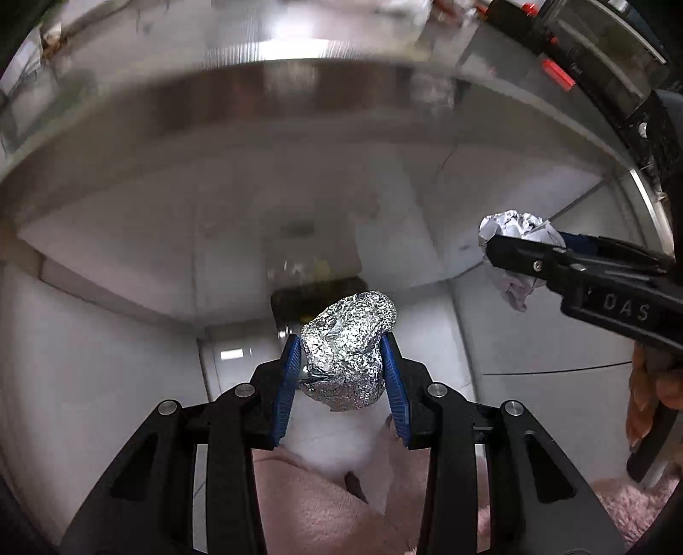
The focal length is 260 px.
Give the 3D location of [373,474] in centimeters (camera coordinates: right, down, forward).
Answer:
(10.6, 67.7, 70.9)

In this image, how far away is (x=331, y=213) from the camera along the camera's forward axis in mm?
263

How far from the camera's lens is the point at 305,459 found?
69.6 cm

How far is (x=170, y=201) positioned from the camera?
16.3 cm

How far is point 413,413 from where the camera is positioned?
0.067m

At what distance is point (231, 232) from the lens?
24.8 cm

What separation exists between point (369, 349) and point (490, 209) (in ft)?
1.127

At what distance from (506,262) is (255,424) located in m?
0.132

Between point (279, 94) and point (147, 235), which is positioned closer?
point (279, 94)

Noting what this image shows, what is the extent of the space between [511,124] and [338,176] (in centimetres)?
14.7

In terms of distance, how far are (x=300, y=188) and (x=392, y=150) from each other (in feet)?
0.261

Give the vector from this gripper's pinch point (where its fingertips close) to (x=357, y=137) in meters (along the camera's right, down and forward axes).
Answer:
(0.010, -0.124, 0.023)

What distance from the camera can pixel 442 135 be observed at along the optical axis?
16.1cm

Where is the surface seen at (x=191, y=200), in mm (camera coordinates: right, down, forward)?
(-116, -58, 172)

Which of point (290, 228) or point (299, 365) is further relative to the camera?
point (290, 228)

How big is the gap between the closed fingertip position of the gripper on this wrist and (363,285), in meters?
0.437

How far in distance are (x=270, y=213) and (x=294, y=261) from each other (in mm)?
148

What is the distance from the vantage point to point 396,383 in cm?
8.2

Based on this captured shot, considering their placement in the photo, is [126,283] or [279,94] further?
[126,283]

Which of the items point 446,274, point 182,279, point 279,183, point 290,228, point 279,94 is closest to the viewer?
point 279,94

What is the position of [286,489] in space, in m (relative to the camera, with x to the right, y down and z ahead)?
(-0.104, 0.396, 0.360)

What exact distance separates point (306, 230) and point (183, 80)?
22.2cm

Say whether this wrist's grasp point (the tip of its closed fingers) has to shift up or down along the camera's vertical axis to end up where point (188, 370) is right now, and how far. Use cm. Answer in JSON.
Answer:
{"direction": "down", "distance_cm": 21.1}

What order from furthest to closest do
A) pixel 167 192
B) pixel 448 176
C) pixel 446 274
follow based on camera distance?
pixel 446 274
pixel 448 176
pixel 167 192

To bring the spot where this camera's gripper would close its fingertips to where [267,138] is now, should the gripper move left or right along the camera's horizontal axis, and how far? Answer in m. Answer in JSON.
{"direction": "left", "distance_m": 0.044}

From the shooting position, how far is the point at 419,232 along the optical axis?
0.379 metres

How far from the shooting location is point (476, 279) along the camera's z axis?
2.637 feet
